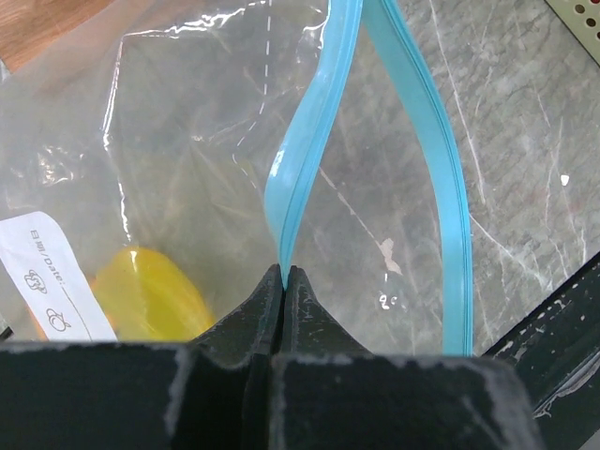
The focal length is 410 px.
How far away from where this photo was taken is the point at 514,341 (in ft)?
1.150

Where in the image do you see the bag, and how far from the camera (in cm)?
(191, 131), 32.3 cm

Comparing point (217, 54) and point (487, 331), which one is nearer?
point (217, 54)

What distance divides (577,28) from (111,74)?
1.304 feet

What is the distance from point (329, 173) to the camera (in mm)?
335

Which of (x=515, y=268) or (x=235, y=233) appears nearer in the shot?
(x=235, y=233)

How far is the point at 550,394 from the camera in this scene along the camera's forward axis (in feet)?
1.148

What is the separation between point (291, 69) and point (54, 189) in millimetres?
208

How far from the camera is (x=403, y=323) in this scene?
34.0 cm

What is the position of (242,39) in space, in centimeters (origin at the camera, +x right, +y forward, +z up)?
(-4.6, 32.7, 15.0)

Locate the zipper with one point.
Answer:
(307, 142)

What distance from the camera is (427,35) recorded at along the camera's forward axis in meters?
0.344

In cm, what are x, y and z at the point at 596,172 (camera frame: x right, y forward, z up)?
(27.0, 36.0, 4.7)

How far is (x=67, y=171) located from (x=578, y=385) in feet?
1.527

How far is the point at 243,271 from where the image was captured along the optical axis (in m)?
0.327

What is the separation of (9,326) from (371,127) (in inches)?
12.74

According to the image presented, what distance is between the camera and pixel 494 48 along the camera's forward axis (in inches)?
13.80

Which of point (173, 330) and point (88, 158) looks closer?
point (173, 330)

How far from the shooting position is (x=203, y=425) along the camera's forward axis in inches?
1.63
